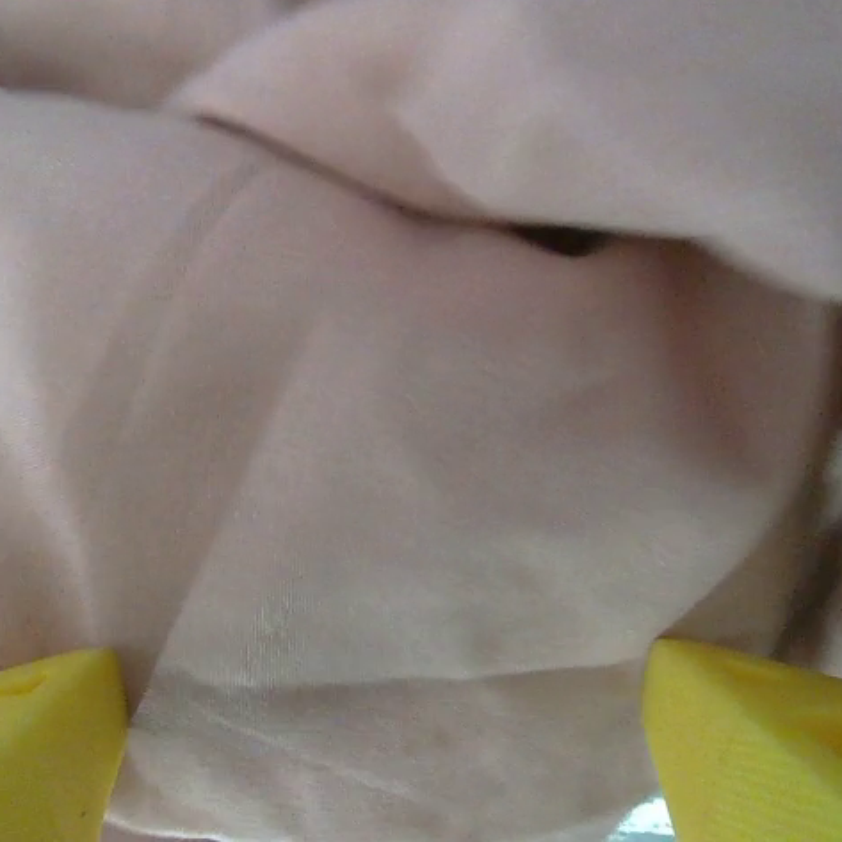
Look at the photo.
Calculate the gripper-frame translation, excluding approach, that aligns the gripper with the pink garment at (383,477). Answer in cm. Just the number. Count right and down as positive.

+0.0, -2.9

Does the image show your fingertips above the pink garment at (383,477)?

no

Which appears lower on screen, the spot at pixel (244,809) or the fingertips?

the spot at pixel (244,809)

